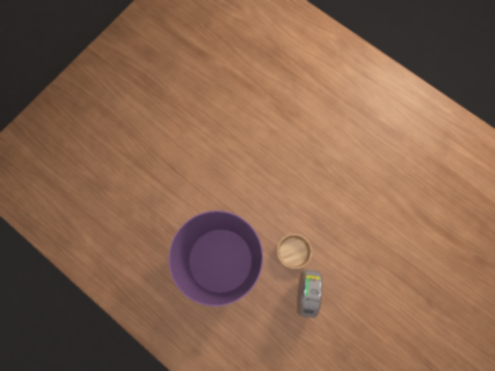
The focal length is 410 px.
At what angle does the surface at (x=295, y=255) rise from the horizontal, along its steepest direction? approx. 0 degrees
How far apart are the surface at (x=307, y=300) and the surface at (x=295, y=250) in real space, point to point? approx. 4.9 inches
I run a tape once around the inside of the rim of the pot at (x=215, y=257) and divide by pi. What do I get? approx. 6.3 inches
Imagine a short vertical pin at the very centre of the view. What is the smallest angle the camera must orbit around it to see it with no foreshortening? approx. 76 degrees
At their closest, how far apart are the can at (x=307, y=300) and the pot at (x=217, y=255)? approx. 3.3 inches
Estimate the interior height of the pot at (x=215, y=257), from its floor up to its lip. approx. 4.4 inches
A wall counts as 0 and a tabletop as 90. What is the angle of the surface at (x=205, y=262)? approx. 90 degrees
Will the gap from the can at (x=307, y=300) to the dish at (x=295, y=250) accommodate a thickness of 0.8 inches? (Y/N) N
